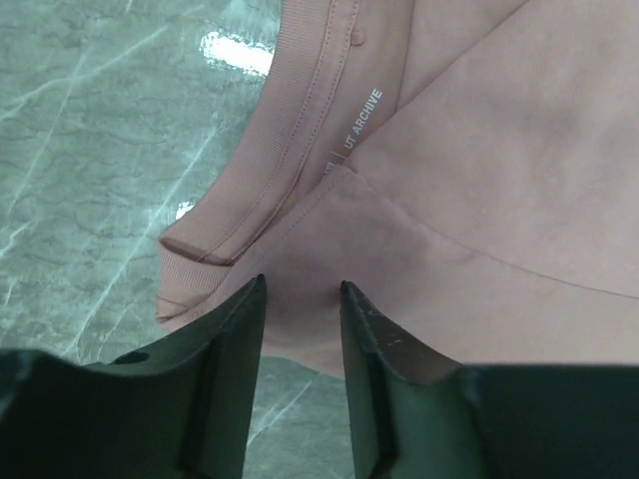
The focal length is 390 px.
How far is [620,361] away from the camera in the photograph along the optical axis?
0.649 ft

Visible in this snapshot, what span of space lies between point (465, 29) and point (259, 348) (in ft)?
0.462

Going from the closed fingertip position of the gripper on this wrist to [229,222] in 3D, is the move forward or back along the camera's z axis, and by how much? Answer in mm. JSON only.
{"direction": "forward", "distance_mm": 19}

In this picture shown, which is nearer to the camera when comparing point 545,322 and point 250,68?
point 250,68

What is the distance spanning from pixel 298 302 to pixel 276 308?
10 mm

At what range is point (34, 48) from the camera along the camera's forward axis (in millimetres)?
145

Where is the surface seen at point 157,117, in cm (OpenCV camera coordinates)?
(-6.4, -5.0, 15.5)

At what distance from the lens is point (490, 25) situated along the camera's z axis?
0.481 ft

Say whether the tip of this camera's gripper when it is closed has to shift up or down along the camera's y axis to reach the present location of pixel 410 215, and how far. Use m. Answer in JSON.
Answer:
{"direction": "up", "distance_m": 0.029}

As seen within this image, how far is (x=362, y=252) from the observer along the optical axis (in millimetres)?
172

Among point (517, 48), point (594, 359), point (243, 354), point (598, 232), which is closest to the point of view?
point (243, 354)

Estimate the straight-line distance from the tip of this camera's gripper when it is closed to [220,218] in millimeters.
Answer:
49

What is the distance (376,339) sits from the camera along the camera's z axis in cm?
8.9

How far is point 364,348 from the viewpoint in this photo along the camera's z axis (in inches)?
3.30

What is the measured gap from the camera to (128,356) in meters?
0.077

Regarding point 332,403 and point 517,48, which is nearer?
point 517,48

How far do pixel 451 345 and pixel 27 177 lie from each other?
0.203 meters

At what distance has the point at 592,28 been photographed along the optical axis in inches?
5.70

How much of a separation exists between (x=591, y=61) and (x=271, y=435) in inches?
8.92

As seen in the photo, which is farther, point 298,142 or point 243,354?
point 298,142

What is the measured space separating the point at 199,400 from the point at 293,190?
0.360 feet

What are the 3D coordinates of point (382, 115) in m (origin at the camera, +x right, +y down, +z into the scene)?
(0.026, -0.052, 0.159)

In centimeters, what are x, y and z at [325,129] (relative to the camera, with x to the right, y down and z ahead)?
(0.3, -4.6, 15.9)

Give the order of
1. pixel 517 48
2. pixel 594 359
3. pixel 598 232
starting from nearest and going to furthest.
pixel 517 48 < pixel 598 232 < pixel 594 359

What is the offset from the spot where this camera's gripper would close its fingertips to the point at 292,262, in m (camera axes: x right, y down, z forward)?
(-0.006, -0.009, 0.022)

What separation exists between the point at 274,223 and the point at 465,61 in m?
0.100

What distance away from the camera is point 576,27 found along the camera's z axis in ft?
0.475
